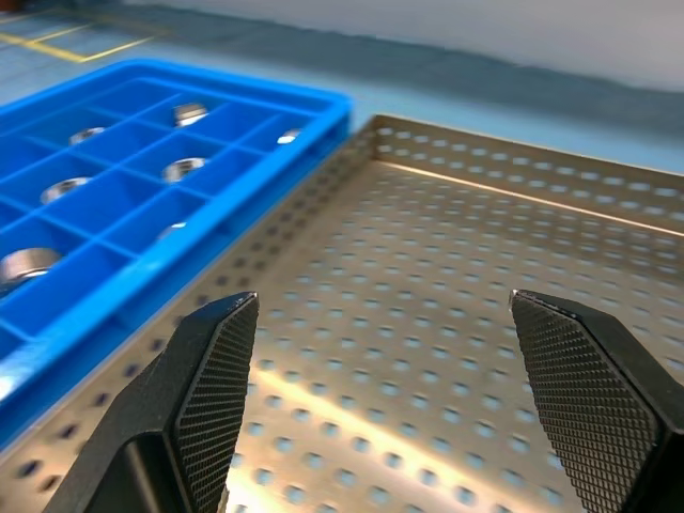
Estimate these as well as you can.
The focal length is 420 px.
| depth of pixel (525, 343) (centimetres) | 10 |
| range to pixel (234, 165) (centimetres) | 32 |
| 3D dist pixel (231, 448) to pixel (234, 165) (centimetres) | 27 |
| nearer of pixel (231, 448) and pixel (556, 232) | pixel (231, 448) |
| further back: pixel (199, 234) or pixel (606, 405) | pixel (199, 234) |
